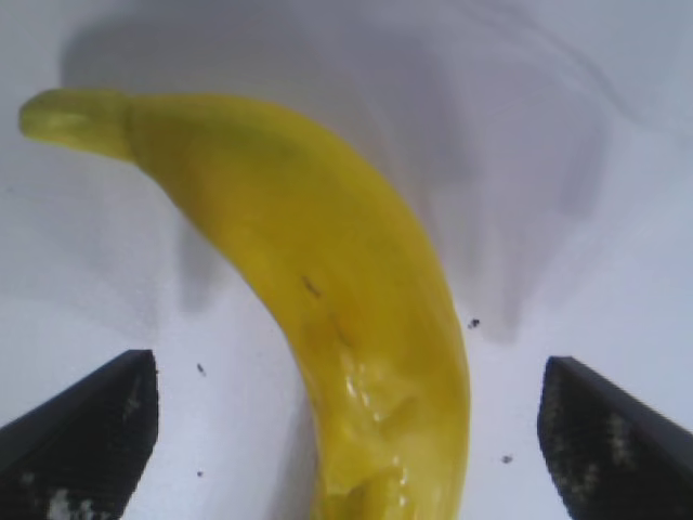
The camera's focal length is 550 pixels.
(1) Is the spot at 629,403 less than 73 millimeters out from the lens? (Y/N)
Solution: N
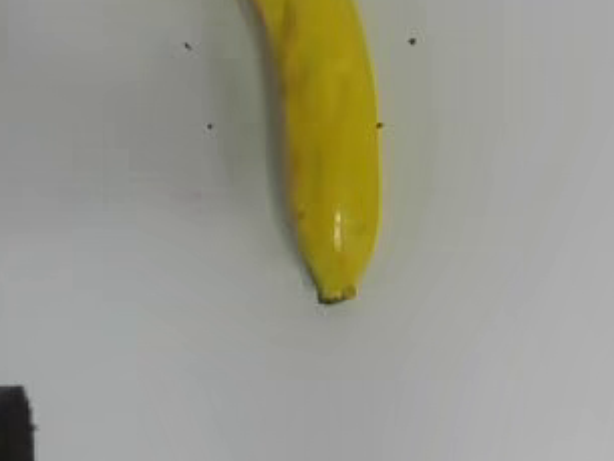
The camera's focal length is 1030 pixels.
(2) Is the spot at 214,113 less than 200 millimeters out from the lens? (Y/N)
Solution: N
